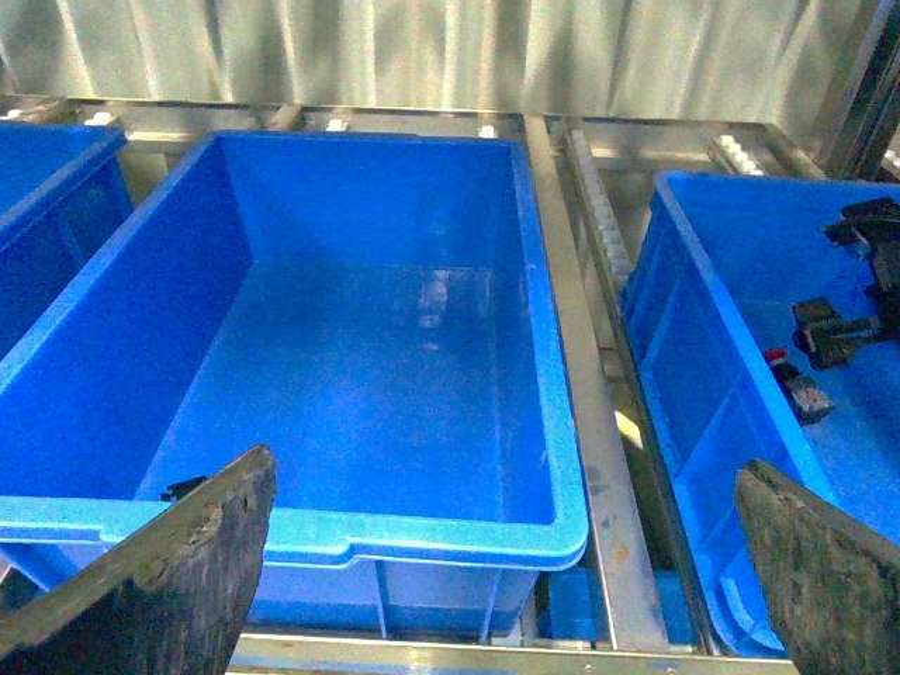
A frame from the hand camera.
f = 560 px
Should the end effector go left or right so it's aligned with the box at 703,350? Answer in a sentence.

To grasp the box at 703,350, the jaws have to slide right.

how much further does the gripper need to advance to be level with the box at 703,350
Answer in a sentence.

The remaining forward travel before the fingers are even with the box at 703,350 is 12.1 inches.

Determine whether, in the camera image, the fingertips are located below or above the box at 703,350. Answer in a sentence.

The fingertips appear below the box at 703,350 in the camera image.

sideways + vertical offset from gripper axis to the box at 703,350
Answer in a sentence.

Move the gripper 7.7 inches to the right and 6.2 inches down.

